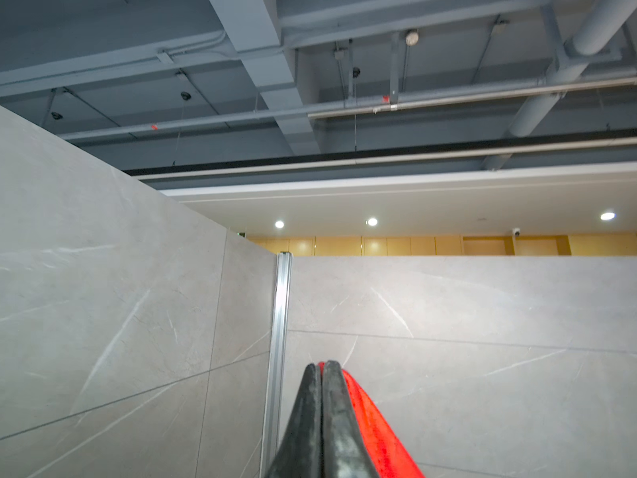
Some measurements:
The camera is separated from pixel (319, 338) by 0.74 meters.
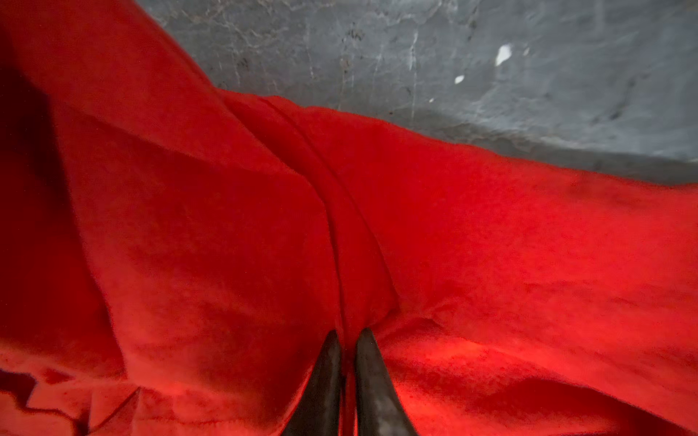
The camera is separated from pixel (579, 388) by 0.09 meters.
